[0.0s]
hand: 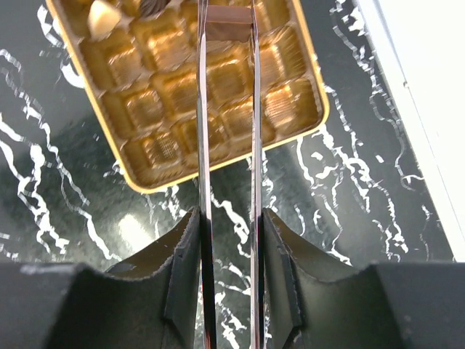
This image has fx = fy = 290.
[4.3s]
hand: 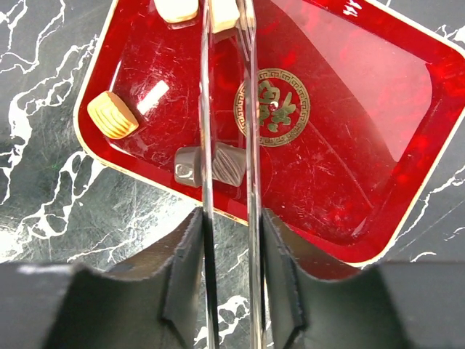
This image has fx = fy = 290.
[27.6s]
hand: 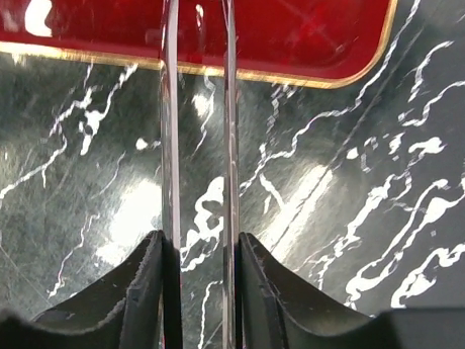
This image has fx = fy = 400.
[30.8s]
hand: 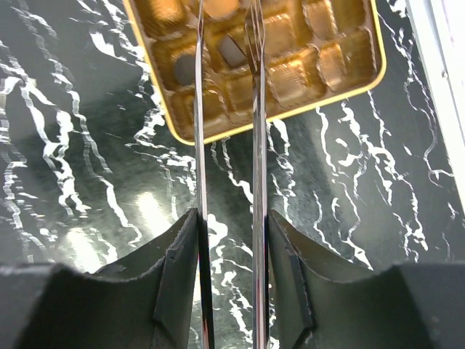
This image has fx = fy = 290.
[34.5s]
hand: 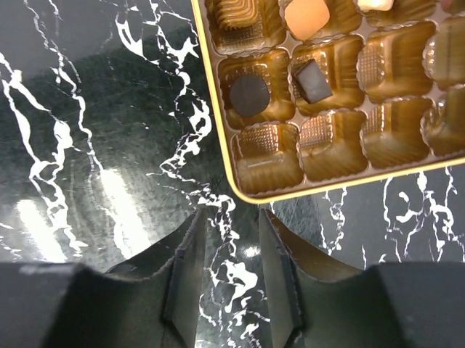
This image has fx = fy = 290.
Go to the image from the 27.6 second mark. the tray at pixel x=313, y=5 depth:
232 mm
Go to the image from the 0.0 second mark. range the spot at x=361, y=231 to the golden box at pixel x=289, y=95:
172 mm
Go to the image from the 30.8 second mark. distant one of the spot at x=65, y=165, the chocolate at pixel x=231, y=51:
the spot at x=65, y=165
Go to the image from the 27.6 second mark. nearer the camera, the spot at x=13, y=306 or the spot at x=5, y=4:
the spot at x=5, y=4
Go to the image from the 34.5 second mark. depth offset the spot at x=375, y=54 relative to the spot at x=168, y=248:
114 mm
